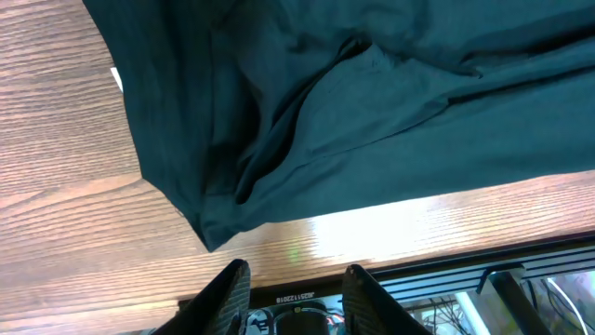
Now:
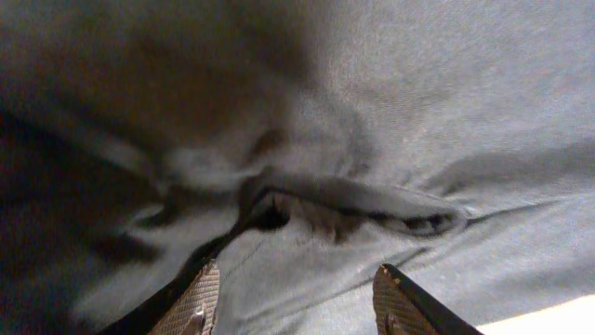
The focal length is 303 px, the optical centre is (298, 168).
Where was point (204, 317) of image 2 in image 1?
on the gripper
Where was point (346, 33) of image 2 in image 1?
out of view
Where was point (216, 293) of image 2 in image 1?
on the gripper
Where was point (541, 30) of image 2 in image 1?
out of view
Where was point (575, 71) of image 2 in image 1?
out of view
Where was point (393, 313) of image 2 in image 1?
on the gripper
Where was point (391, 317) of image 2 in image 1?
on the gripper
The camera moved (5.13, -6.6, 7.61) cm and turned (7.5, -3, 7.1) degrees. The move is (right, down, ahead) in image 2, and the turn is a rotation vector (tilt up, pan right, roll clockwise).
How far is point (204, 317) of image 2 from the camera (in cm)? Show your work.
Same point in image 1: it moves with the camera, so can't triangulate
Estimated depth: about 8.5 cm
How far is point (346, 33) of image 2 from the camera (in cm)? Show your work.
Same point in image 1: out of view, so can't triangulate
Estimated depth: about 10.5 cm
